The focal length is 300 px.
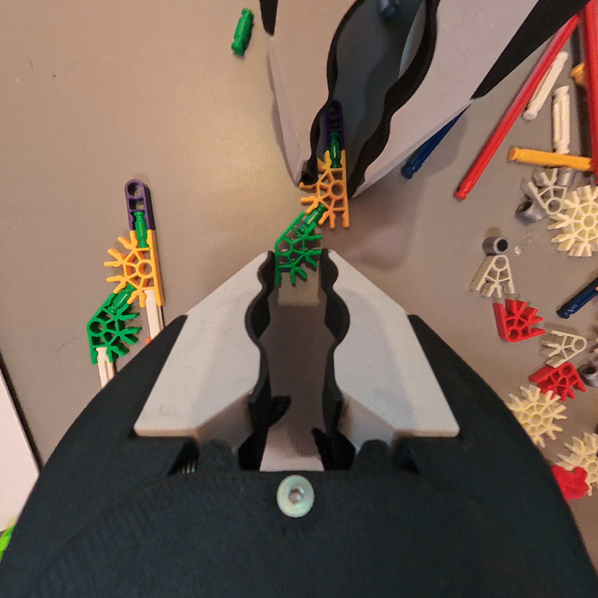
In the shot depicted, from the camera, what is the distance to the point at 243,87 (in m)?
0.144

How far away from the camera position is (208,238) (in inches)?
6.07

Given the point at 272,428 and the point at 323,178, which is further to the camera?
the point at 272,428

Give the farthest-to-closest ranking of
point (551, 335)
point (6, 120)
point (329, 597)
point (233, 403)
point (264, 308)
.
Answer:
point (551, 335) > point (6, 120) > point (264, 308) > point (233, 403) > point (329, 597)

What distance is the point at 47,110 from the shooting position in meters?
0.138

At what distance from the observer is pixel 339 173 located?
0.503 ft

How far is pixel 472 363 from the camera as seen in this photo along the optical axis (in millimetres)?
178

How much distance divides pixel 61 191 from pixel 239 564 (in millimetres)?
172

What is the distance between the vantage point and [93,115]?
140 millimetres

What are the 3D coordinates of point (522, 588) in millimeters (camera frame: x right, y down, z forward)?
(30, 38, 42)

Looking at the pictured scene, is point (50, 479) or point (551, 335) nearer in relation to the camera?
point (50, 479)

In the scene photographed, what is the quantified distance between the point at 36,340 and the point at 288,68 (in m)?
0.172

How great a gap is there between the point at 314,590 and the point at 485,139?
195 millimetres

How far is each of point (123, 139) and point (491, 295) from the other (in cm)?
21.0

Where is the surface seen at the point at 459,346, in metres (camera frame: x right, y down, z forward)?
(0.093, 0.027, 0.176)

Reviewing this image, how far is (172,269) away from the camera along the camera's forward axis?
0.155 m

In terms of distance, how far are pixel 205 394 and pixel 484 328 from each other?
6.52 inches

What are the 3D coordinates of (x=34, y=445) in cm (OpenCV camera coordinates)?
(-13.9, 7.7, 16.3)

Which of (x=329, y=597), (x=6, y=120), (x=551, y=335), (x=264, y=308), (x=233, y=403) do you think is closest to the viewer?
(x=329, y=597)

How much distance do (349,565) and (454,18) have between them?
0.126 m

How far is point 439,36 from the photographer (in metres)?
0.084

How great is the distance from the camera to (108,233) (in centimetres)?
14.9
